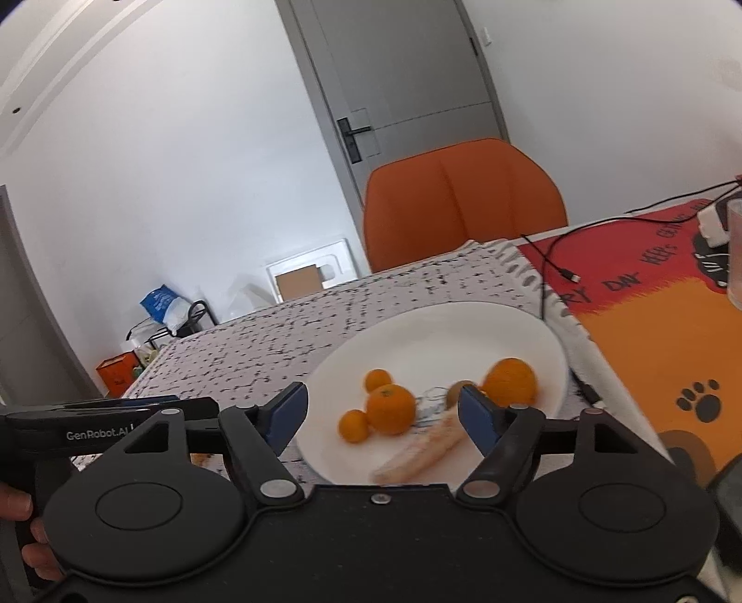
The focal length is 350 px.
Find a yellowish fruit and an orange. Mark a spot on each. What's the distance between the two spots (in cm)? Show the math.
Yellowish fruit: at (354, 424), depth ≈ 24.5 cm
Orange: at (390, 405), depth ≈ 23.6 cm
Difference across the image ≈ 3.2 cm
Depth difference = 24.5 − 23.6 = 0.9 cm
Distance = √(difference across the image² + depth difference²) = √(3.2² + 0.9²) = 3.3 cm
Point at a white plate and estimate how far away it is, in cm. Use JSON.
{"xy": [431, 348], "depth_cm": 31.2}
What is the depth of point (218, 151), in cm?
155.1
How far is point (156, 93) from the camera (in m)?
1.369
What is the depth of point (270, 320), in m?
0.542
